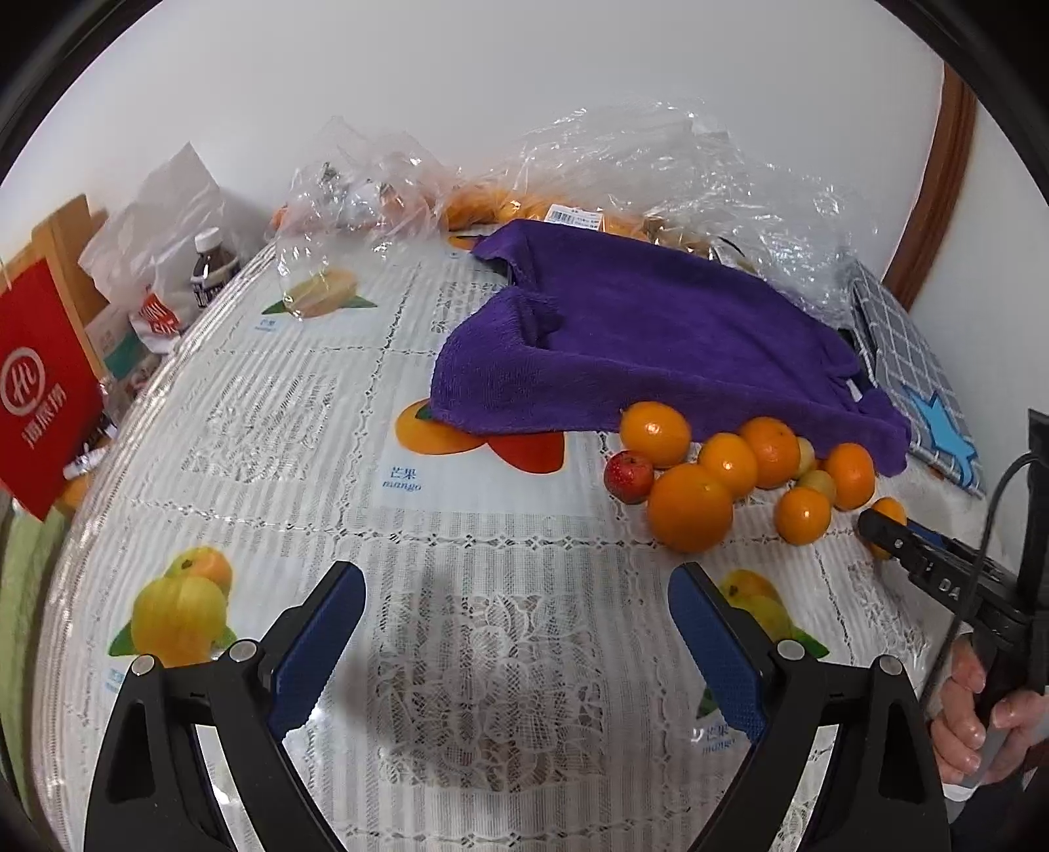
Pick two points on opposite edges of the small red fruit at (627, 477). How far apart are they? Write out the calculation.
Physical span ~ 2.2 cm
Endpoints: (617, 498), (639, 454)
Apparent span = sqrt((639 - 617)**2 + (498 - 454)**2) = 49 px
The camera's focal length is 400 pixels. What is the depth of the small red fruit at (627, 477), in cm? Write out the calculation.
Depth = focal length * physical span / apparent span = 400 * 2.2 / 49 = 18.0 cm
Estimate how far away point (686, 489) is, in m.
0.158
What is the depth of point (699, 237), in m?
0.357
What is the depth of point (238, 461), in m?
0.165
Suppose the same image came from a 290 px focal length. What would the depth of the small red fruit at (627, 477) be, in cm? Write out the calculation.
Depth = focal length * physical span / apparent span = 290 * 2.2 / 49 = 13.0 cm
